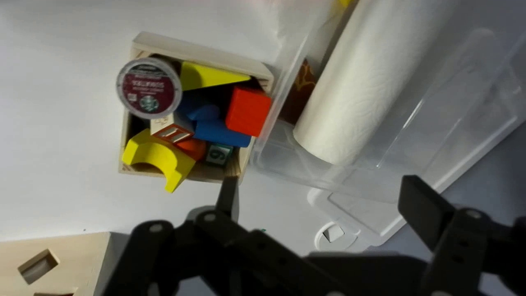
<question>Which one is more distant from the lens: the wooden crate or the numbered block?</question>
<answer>Of the wooden crate and the numbered block, the more remote from the camera is the numbered block.</answer>
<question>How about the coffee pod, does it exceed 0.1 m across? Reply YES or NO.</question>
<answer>NO</answer>
